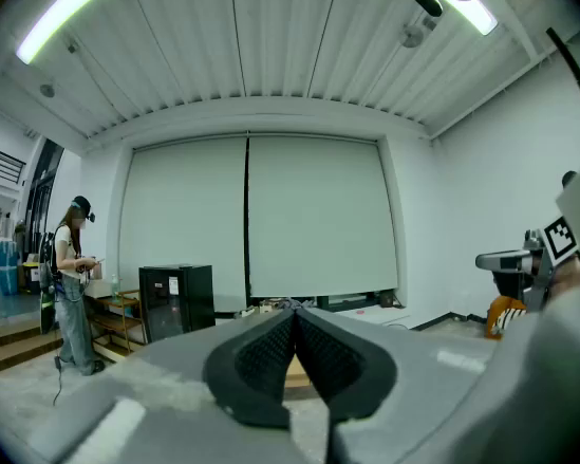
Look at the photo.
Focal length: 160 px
Query: At what distance from the camera does point 404,280 appear? Use a full sentence.
Result: By my estimate, point 404,280 is 1.55 m from the camera.
Query: If I drew a straight line from point 417,307 to point 204,87, how long would it be? Use a full sentence.
Result: A string stretched from point 417,307 to point 204,87 would measure 3.44 m.
Query: Is point 417,307 nearer to the point the photo was taken from than point 204,87? Return a boolean.
Result: False
Query: I want to know how far point 363,234 is from the camera. Use a full sentence.
Result: From the viewpoint of this photo, point 363,234 is 1.70 m away.
Query: How far is point 355,103 from me, looking through this camera? Use a full sentence.
Result: The distance between the lens and point 355,103 is 1.54 m.
Query: How far is point 363,234 located from point 305,200? Use a full sentence.
Result: Measured point to point, point 363,234 and point 305,200 are 0.76 m apart.
Query: What's the range from the camera to point 250,189? Use a full sentence.
Result: From the lens, point 250,189 is about 1.68 m away.
Query: Point 305,200 is less than 1 m from camera, true? Return a boolean.
Result: False
